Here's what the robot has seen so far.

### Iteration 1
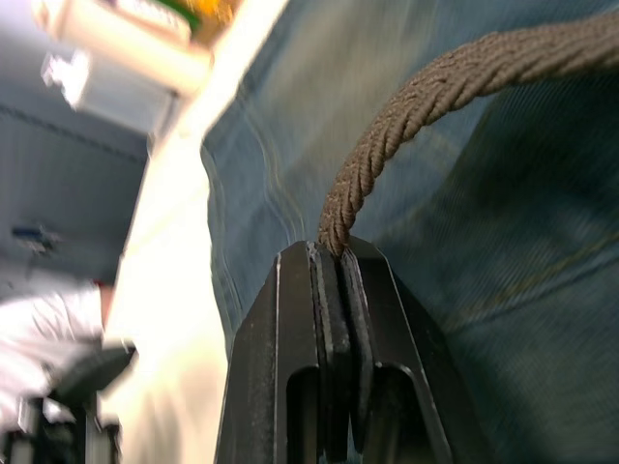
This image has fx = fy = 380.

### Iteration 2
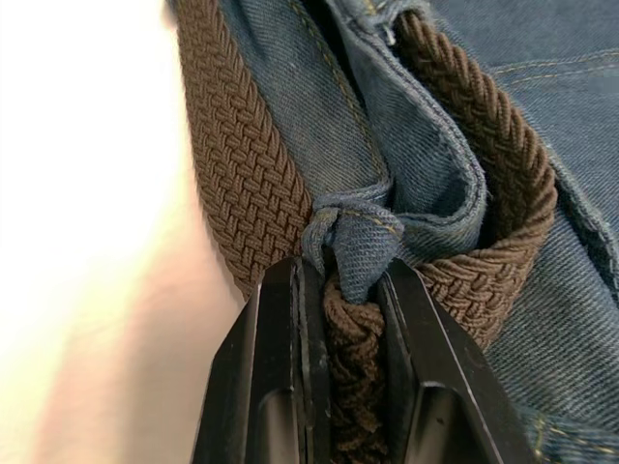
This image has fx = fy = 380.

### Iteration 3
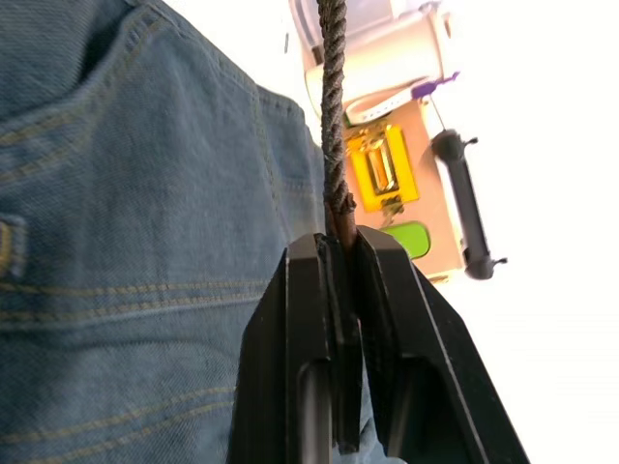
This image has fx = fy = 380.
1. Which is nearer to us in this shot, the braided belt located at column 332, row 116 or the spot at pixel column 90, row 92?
The braided belt located at column 332, row 116.
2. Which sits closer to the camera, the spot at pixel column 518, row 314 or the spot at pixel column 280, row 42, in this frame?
The spot at pixel column 280, row 42.
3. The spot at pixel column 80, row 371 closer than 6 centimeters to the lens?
No.
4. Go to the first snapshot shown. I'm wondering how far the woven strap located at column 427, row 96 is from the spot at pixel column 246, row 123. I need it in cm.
Approximately 25.5 centimeters.
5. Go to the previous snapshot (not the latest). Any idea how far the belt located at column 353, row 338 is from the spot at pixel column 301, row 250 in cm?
Approximately 3.2 centimeters.
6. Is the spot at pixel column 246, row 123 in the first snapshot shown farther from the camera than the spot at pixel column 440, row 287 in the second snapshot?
Yes.
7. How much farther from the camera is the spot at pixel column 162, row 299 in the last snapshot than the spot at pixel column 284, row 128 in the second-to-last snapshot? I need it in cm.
2.3 centimeters.
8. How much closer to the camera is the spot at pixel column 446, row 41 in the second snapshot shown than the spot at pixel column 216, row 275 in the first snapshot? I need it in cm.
16.7 centimeters.
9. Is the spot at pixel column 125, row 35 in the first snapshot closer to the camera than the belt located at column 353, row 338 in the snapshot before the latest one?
No.
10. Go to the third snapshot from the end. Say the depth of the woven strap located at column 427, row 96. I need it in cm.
Approximately 6.7 centimeters.
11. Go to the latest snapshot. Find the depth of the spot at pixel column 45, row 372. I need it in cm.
Approximately 9.4 centimeters.
